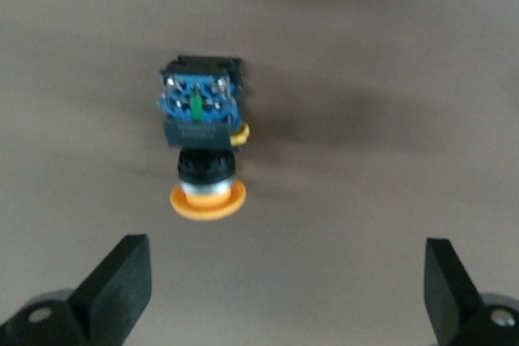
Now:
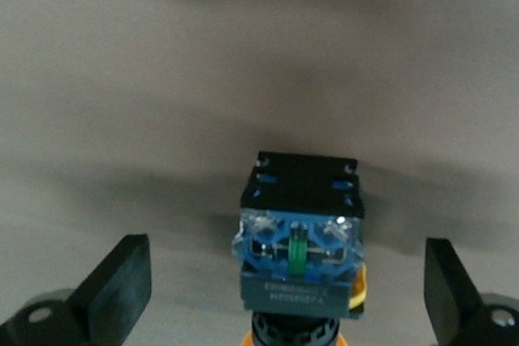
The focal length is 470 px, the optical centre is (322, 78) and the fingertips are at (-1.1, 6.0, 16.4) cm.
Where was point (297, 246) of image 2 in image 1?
[195, 99]
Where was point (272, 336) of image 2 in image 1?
[188, 167]
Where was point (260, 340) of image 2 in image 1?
[182, 172]
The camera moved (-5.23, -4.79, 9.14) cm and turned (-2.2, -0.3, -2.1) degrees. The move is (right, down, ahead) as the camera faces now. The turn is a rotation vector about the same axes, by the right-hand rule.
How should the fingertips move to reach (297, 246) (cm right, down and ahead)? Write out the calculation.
In image 1: (195, 99)
Lens distortion: small
With the camera's turn undone = (195, 99) rotated by (2.2, 0.3, 2.1) degrees = (197, 76)
Disparity in y = 76 − 246 = -170 px
Pixels from centre = 76 − 78 = -2 px
Depth = (focal length × move down − pixels from centre × move ahead) / disparity = (470 × (-4.79) − (-2) × 9.14) / (-170) = (-2251.3 − (-18.28)) / (-170) = -2233.02 / (-170) = 13.1 cm
Right of the camera = (x − centre x) × depth / focal length = (297 − 322) × 13.1 / 470 = -0.7 cm
Down from the camera = (y − centre y) × depth / focal length = (246 − 78) × 13.1 / 470 = 4.7 cm
Offset = (right, down, depth) − fingertips = (-0.7, 4.7, 13.1) − (-1.1, 6.0, 16.4) = (0.4, -1.3, -3.3) cm
Between the fingers? maybe
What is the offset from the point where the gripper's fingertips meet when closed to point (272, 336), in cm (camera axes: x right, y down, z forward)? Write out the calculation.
In image 1: (188, 167)
Lens distortion: small
With the camera's turn undone = (188, 167) rotated by (2.2, 0.3, 2.1) degrees = (189, 143)
Disparity in y = 143 − 336 = -193 px
Pixels from centre = 143 − 78 = 65 px
Depth = (focal length × move down − pixels from centre × move ahead) / disparity = (470 × (-4.79) − 65 × 9.14) / (-193) = (-2251.3 − 594.1) / (-193) = -2845.4 / (-193) = 14.7 cm
Right of the camera = (x − centre x) × depth / focal length = (272 − 322) × 14.7 / 470 = -1.6 cm
Down from the camera = (y − centre y) × depth / focal length = (336 − 78) × 14.7 / 470 = 8.1 cm
Offset = (right, down, depth) − fingertips = (-1.6, 8.1, 14.7) − (-1.1, 6.0, 16.4) = (-0.5, 2.1, -1.7) cm
Between the fingers? no
